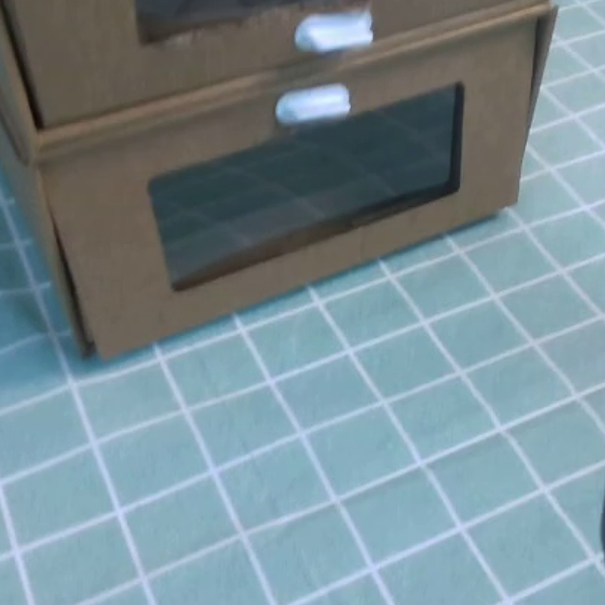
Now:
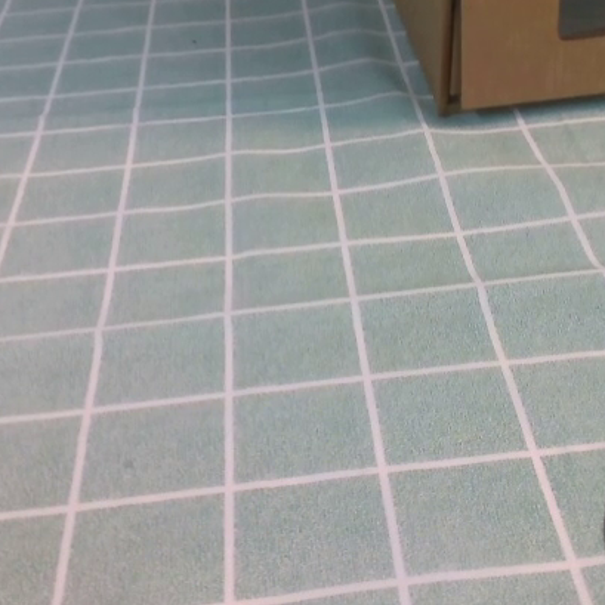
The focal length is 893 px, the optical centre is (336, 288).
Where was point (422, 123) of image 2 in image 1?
[67, 375]
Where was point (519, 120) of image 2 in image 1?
[157, 350]
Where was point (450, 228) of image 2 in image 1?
[110, 507]
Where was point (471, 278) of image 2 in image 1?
[136, 571]
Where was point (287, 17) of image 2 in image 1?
out of view
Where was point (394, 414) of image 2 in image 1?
out of view
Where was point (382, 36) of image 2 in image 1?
[11, 250]
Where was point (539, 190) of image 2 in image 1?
[181, 443]
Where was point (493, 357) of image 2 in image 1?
out of view
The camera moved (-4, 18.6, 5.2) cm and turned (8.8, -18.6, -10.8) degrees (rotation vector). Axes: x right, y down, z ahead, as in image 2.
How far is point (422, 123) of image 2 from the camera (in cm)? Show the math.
Same point in image 1: (67, 375)
Lens distortion: small
With the camera's turn undone = (67, 375) rotated by (-8.8, 18.6, 10.8) degrees = (337, 485)
Disparity in y = 485 - 123 = 362 px
Pixels from centre = 485 - 288 = 197 px
Depth = (focal length · move down - pixels from centre · move ahead) / disparity = (893 · 18.6 - 197 · 5.2) / 362 = (16609.8 - 1024.4) / 362 = 15585.4 / 362 = 43.1 cm
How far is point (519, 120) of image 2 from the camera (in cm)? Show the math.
Same point in image 1: (157, 350)
Lens distortion: small
With the camera's turn undone = (157, 350) rotated by (-8.8, 18.6, 10.8) degrees = (426, 481)
Disparity in y = 481 - 120 = 361 px
Pixels from centre = 481 - 288 = 193 px
Depth = (focal length · move down - pixels from centre · move ahead) / disparity = (893 · 18.6 - 193 · 5.2) / 361 = (16609.8 - 1003.6) / 361 = 15606.2 / 361 = 43.2 cm
